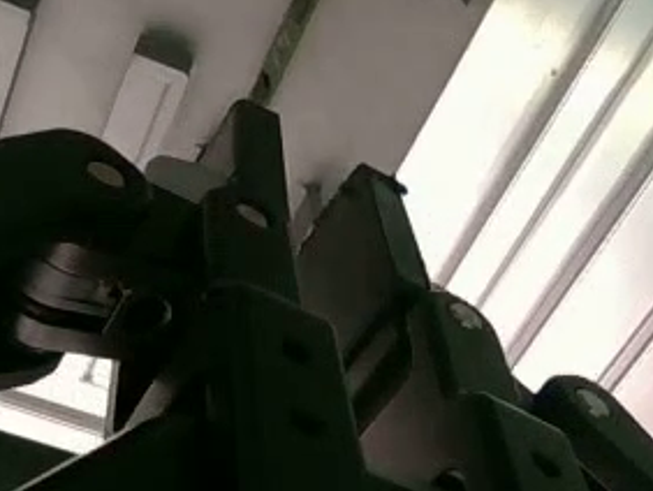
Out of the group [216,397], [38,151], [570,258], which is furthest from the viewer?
[570,258]

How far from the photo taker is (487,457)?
0.095m

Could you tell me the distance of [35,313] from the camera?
106mm

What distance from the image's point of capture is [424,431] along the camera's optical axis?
0.109 meters

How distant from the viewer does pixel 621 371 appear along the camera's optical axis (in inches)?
13.79

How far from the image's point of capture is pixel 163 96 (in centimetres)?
26.2

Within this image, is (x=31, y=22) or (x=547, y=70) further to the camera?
(x=547, y=70)

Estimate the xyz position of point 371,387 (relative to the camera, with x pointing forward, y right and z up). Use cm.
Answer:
(12.5, 0.6, -1.9)

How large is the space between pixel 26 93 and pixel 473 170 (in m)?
0.143

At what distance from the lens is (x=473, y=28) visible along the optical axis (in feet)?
0.886

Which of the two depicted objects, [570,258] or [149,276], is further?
[570,258]

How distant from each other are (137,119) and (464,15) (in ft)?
0.326

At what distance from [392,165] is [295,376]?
0.682ft

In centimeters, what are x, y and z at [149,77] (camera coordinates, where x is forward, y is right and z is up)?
(25.9, -5.1, 4.8)

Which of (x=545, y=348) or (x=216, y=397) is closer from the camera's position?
(x=216, y=397)

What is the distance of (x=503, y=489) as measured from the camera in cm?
9.1

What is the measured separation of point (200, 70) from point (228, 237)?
16.8 centimetres

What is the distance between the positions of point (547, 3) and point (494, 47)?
1.9cm

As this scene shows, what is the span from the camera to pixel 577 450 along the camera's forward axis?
0.120m

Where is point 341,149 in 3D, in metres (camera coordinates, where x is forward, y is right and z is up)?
(0.286, 0.004, 0.030)

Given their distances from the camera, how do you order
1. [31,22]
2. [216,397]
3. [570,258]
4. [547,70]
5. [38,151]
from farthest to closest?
[570,258], [547,70], [31,22], [38,151], [216,397]

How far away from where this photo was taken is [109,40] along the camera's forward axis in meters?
0.261

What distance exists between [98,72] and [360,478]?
0.689 feet
